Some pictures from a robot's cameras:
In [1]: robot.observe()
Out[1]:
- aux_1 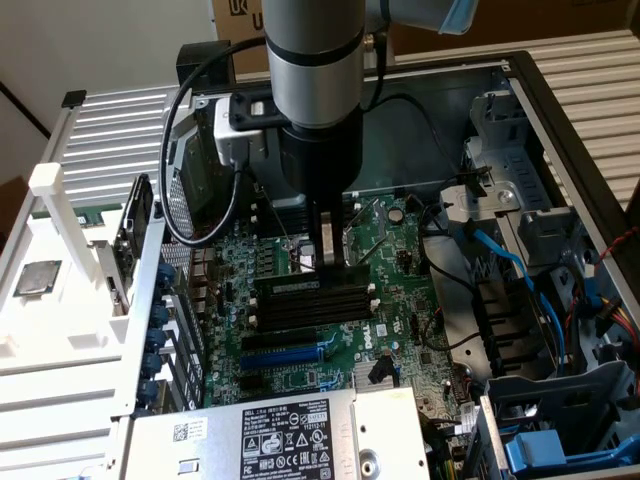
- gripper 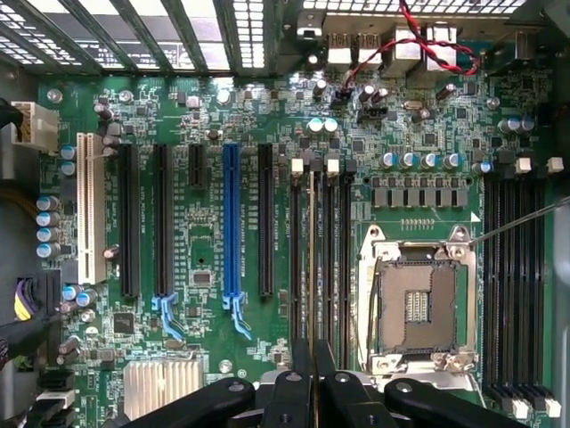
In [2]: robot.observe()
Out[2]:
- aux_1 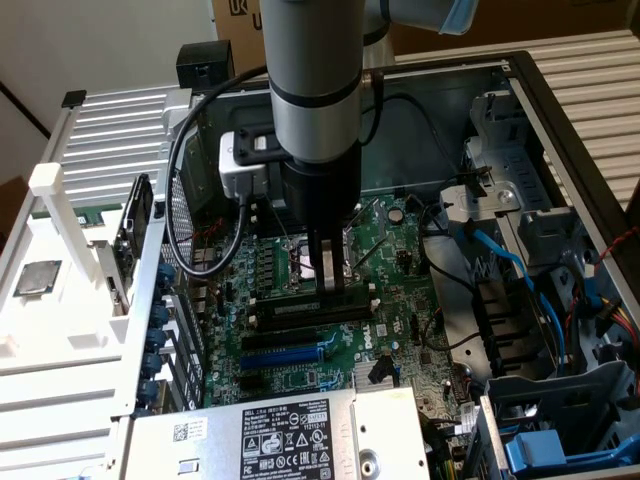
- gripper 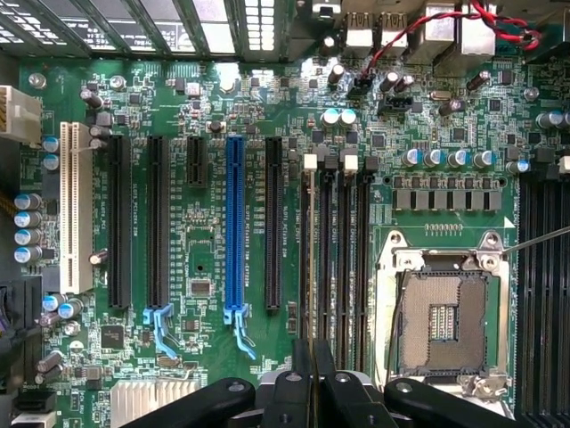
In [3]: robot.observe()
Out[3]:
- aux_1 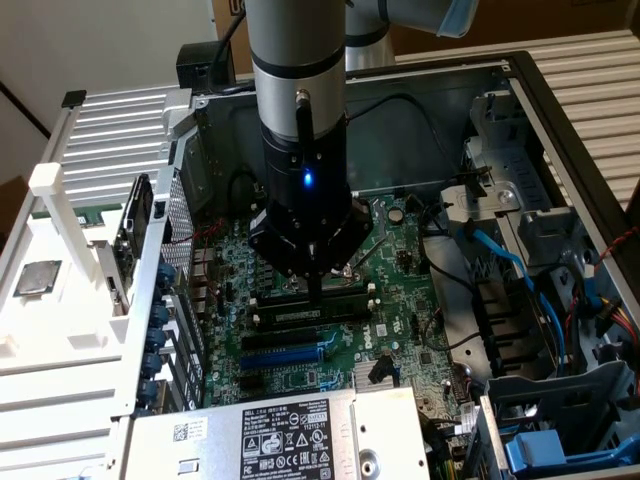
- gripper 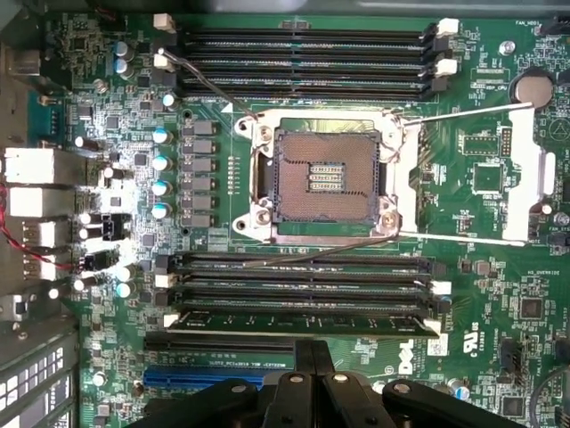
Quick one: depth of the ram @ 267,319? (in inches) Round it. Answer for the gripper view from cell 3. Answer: 7 inches.
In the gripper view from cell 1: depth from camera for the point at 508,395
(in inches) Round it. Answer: 8 inches.
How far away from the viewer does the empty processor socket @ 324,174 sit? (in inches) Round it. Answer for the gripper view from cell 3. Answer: 8 inches.
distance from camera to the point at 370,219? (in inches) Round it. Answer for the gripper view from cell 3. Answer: 8 inches.
